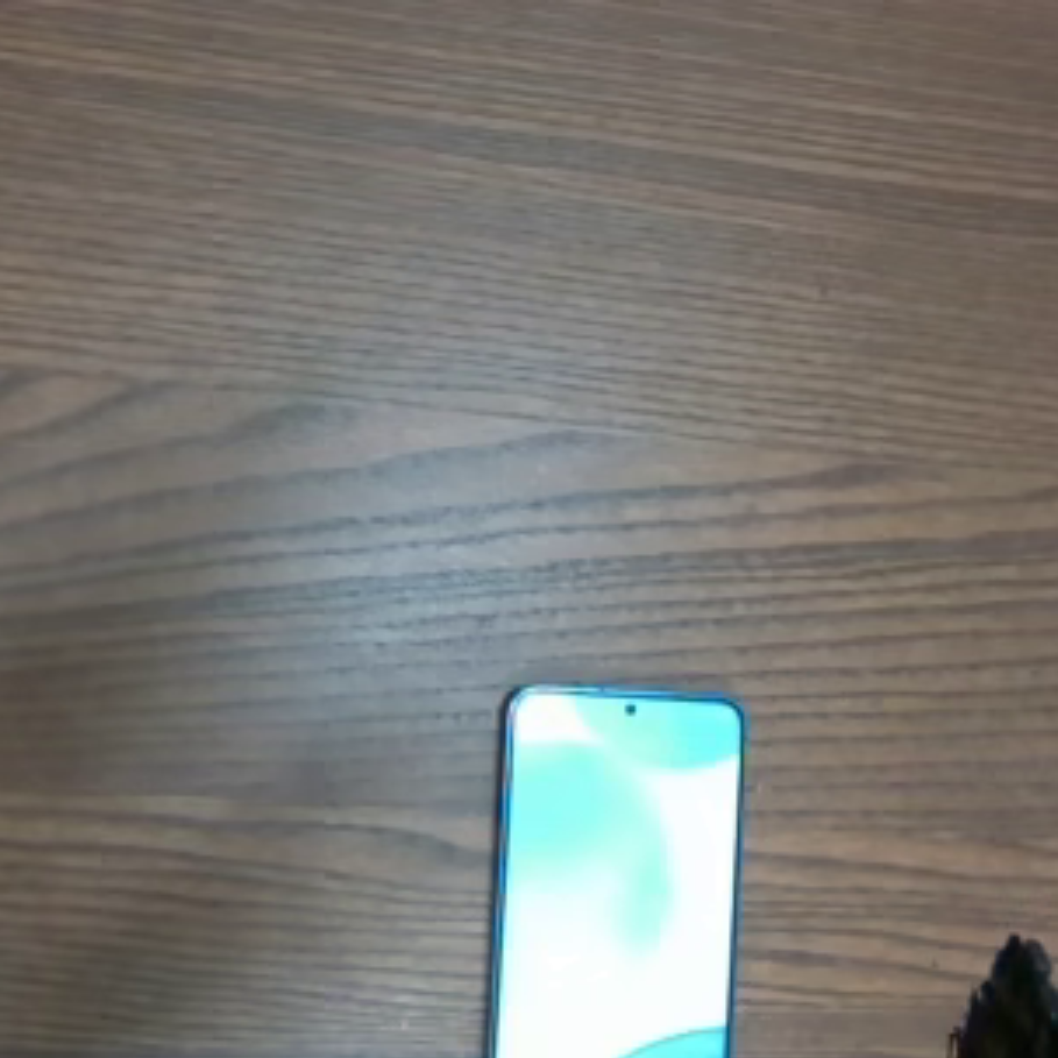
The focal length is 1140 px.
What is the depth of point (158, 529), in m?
0.33
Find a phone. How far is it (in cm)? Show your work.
Location: (626, 762)
Edge pixels: (493, 949), (730, 961)
Size in the image = sqrt((730 - 493)^2 + (961 - 949)^2) = 237 px
Real size: about 7.4 cm
Depth = focal length * real size / size in the image = 1140 * 7.4 / 237 = 35.6 cm
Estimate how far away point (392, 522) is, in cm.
34.3
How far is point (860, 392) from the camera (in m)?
0.37
